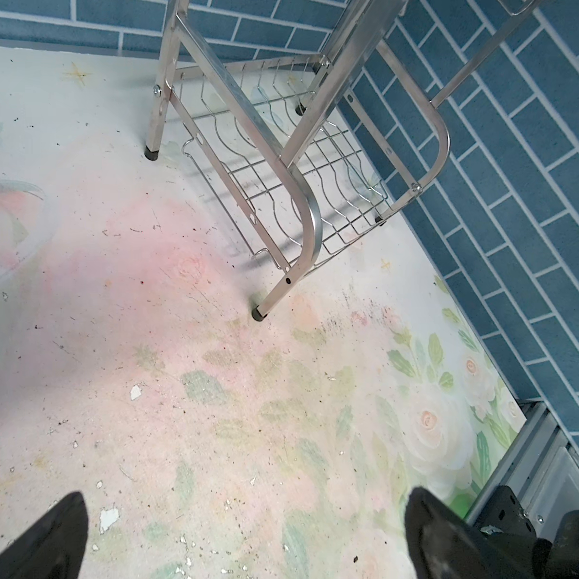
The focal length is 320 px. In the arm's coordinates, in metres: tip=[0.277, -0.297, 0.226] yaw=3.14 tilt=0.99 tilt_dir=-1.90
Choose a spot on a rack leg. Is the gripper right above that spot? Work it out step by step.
Rack leg: at (155, 133)
Where the gripper would land: (135, 483)
Offset right in the picture ≈ -0.030 m, ignoring height (the point only appears right of the landing spot because of the viewpoint)
Offset up in the picture ≈ 0.330 m
Picture right, in the arm's axes = (cos(yaw), sin(yaw)) = (cos(3.14), sin(3.14)) = (-1.000, 0.002)
Picture up, in the arm's axes = (-sin(yaw), cos(yaw)) = (-0.002, -1.000)
Move = offset right × picture right + offset up × picture up = -0.030 × (-1.000, 0.002) + 0.330 × (-0.002, -1.000) = (0.029, -0.330) m
Target = tip + move = (0.277, -0.297) + (0.029, -0.330) = (0.306, -0.627) m
Distance to move = √(0.029² + (-0.330)²) = 0.331 m
Lined up (within 0.02 m)? 0.331 ≥ 0.02, so no
